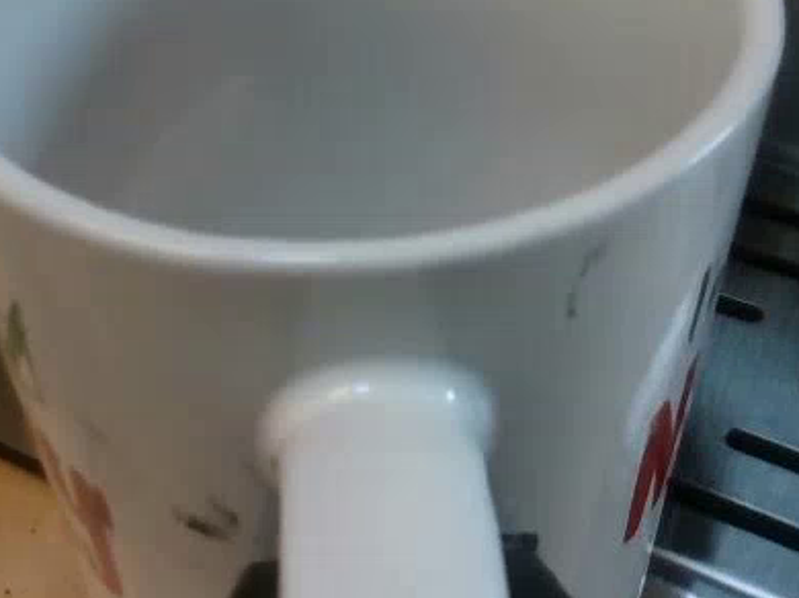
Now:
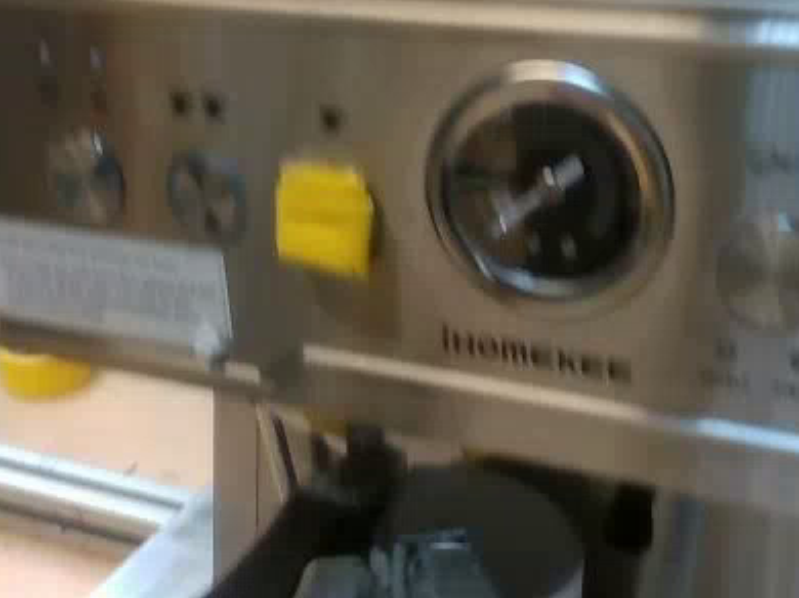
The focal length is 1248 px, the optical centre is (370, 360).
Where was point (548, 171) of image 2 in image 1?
out of view
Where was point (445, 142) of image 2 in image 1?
out of view
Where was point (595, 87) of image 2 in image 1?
out of view
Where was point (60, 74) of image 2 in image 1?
out of view
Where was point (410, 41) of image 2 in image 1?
out of view
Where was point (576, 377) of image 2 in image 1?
out of view
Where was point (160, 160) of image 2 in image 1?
out of view
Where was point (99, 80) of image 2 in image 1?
out of view
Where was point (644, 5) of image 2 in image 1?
out of view
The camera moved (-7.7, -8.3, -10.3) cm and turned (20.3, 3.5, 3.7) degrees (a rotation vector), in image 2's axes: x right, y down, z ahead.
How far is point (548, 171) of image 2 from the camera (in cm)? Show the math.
In image 1: out of view, so can't triangulate
Depth ≈ 23.3 cm
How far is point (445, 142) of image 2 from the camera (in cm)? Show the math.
In image 1: out of view, so can't triangulate
Depth ≈ 23.9 cm
